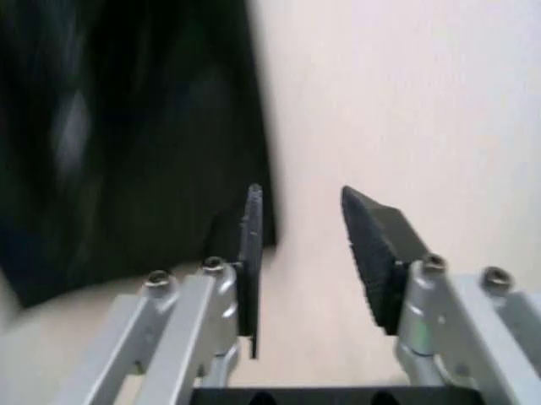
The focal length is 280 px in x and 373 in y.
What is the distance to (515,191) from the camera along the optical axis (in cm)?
35.2

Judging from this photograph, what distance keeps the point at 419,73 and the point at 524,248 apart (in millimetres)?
259

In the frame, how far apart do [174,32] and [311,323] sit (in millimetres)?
331

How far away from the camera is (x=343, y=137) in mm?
322

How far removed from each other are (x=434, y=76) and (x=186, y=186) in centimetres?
29.3

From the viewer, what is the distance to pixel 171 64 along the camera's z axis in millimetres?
261

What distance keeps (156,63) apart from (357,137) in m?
0.226

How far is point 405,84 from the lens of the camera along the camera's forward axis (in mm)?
307

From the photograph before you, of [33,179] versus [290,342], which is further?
[290,342]

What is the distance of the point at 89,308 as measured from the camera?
0.380 meters

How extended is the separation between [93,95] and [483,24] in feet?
1.343

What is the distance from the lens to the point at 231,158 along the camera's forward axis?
0.963ft

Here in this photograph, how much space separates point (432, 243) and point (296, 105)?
0.783 feet

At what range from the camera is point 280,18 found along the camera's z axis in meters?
0.282

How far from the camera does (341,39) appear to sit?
0.290 meters

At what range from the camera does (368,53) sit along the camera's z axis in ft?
0.970

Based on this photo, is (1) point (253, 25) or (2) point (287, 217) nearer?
(1) point (253, 25)

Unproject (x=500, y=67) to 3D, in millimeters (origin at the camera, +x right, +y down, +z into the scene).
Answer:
(265, -116, 304)

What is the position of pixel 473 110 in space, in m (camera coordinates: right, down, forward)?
(0.245, -0.082, 0.318)

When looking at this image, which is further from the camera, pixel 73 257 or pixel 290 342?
pixel 290 342

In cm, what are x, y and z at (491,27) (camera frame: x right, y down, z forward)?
(24.4, -14.3, 29.2)
